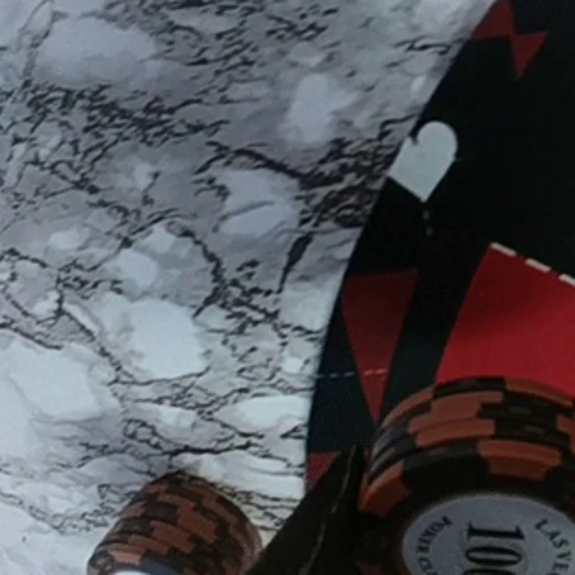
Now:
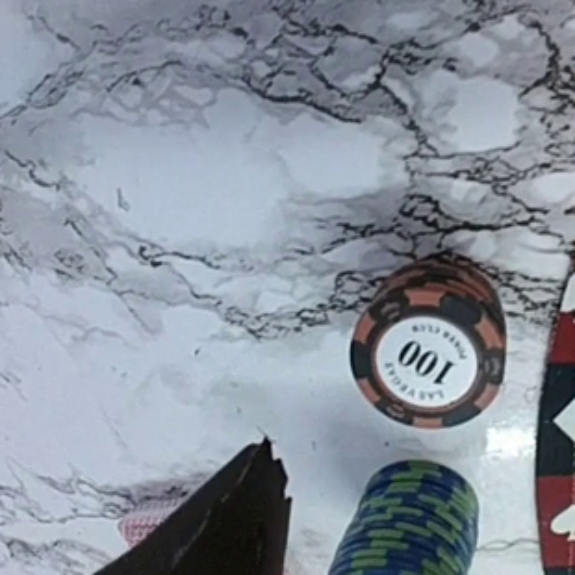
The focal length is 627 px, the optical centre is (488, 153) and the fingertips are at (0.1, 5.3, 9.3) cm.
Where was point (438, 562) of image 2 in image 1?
out of view
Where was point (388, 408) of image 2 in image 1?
out of view
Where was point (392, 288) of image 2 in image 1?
[106, 536]
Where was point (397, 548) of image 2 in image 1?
out of view
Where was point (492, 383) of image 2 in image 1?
out of view
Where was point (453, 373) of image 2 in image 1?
out of view
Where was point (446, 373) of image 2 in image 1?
out of view
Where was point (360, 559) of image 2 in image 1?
out of view
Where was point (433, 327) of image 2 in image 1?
out of view
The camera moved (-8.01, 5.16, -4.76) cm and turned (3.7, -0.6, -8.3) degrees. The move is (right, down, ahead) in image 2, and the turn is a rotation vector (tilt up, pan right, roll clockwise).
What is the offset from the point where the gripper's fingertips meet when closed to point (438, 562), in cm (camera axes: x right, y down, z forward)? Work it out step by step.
Same point in image 1: out of view, so can't triangulate
Depth ~ 15.0 cm
Right of the camera ~ -1.4 cm
Down from the camera ~ 11.5 cm
Offset = (right, down, depth) - fingertips = (-1.4, 11.5, 15.0) - (0.1, 5.3, 9.3) = (-1.5, 6.2, 5.7) cm
If I closed now, would that point be between the fingertips? no
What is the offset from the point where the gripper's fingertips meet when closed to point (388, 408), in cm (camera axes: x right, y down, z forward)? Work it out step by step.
Same point in image 1: out of view, so can't triangulate
Depth ~ 15.4 cm
Right of the camera ~ -2.6 cm
Down from the camera ~ 6.7 cm
Offset = (right, down, depth) - fingertips = (-2.6, 6.7, 15.4) - (0.1, 5.3, 9.3) = (-2.7, 1.4, 6.1) cm
If I closed now, would that point be between the fingertips? no
